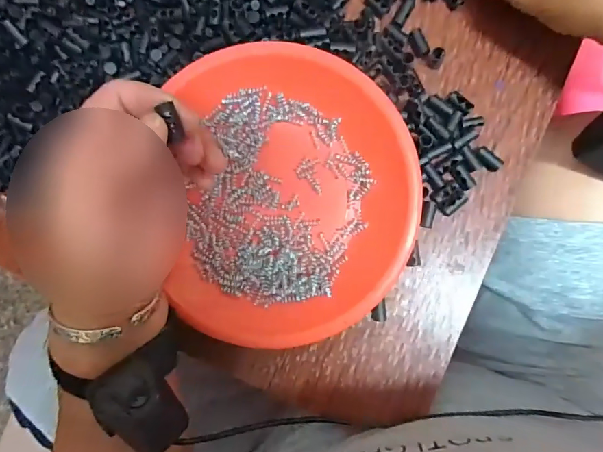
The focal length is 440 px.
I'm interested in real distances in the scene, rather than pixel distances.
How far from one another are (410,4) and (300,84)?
0.098 metres

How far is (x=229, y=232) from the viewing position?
0.308 metres

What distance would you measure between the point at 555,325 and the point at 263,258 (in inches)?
8.52

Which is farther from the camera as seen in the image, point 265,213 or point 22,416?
point 22,416

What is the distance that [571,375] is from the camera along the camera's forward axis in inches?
12.99

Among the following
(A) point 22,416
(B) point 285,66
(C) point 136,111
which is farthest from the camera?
(A) point 22,416

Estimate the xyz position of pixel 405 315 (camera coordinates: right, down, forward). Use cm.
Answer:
(7.2, 6.2, 30.6)

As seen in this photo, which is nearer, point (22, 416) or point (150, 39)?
point (150, 39)

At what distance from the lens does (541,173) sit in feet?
1.019

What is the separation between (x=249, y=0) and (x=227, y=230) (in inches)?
6.36

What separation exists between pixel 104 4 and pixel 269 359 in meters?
0.285

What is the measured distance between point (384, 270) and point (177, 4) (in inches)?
9.27

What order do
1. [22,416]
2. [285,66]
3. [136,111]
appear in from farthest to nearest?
[22,416], [285,66], [136,111]

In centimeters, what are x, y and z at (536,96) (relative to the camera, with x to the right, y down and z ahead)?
(16.1, -8.8, 30.4)

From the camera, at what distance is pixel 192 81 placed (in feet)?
0.944

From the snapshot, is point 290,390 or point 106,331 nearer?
point 106,331

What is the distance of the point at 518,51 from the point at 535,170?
0.083 m

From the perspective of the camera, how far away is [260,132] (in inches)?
11.97

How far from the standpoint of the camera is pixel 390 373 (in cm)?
30.4

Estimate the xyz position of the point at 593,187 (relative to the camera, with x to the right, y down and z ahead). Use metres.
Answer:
(0.197, -0.026, 0.302)

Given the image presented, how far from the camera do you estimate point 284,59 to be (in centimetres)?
28.9

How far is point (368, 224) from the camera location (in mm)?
301

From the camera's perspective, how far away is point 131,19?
31.7cm
